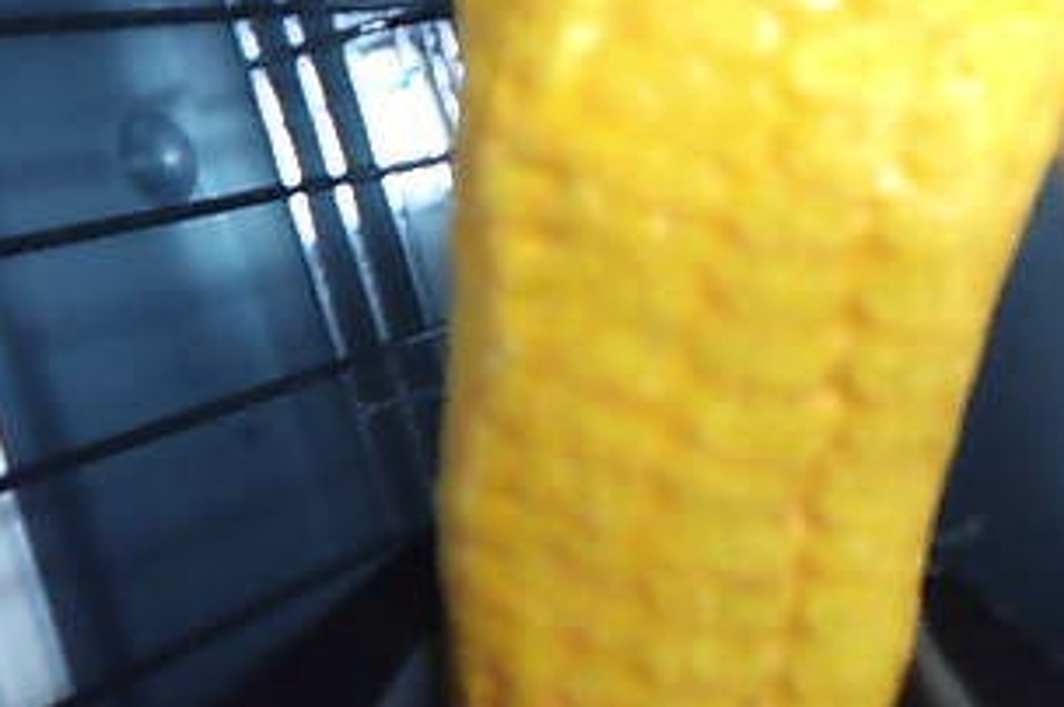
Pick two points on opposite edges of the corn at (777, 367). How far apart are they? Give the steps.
Physical size ≈ 3.1 cm
Opposite edges: (449, 352), (973, 377)
Size in the image = √((973 - 449)² + (377 - 352)²) = 525 px
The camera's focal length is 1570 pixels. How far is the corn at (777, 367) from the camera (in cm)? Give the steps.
Distance from the camera = focal length · physical size / size in the image = 1570 · 3.1 / 525 = 9.3 cm
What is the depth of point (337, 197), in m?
0.288
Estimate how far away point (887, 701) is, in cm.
10.1
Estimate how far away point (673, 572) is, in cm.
9.1
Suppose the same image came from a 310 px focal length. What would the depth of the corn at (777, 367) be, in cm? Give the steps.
Distance from the camera = focal length · physical size / size in the image = 310 · 3.1 / 525 = 1.8 cm
